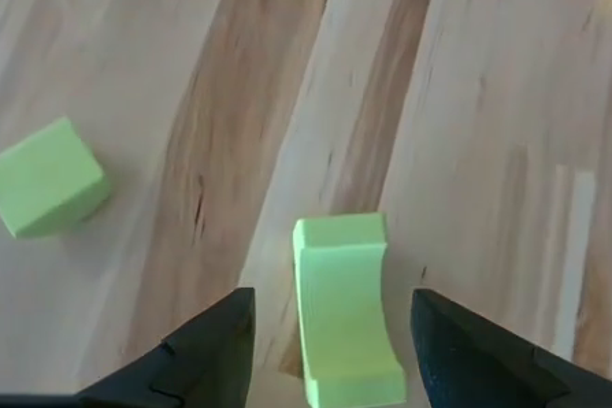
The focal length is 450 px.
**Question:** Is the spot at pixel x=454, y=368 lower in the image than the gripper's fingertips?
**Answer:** Yes.

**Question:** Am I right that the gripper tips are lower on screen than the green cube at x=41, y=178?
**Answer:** Yes.

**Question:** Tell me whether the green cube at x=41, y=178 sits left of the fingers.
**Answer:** Yes

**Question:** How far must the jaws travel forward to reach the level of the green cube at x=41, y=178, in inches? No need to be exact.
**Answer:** 2 inches forward.

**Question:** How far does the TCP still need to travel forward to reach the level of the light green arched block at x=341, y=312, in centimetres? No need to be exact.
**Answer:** About 3 centimetres.

